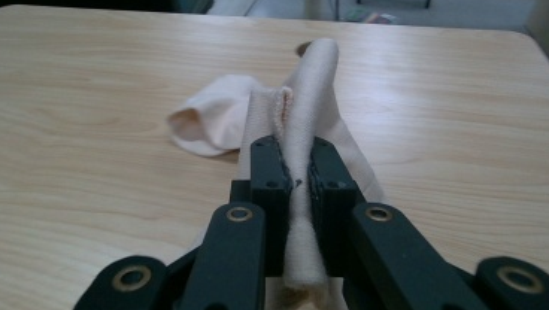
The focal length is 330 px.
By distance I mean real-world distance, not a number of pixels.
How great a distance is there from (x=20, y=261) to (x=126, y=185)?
0.081m

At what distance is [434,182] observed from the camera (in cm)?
24.7

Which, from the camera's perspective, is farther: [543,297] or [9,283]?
[9,283]

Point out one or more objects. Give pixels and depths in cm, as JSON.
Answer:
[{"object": "pale sock", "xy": [306, 116], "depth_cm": 10.1}]

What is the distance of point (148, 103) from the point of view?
32.5cm

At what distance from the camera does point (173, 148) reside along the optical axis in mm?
279

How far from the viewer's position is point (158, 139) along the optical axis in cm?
28.7

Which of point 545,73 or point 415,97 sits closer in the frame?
point 415,97

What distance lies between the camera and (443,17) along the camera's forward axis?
1862 mm

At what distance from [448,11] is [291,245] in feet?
7.445

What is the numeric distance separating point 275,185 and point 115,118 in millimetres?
284

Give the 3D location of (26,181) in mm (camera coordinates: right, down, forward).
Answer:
(-204, 21, 257)

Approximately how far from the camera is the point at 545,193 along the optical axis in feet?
0.780

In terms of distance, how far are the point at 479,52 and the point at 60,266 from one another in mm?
450

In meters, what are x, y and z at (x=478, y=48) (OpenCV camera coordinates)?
(0.236, -0.124, 0.379)

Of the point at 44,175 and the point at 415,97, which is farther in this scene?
the point at 415,97

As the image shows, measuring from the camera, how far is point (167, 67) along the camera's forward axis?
14.62 inches

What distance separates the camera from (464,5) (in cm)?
196.0
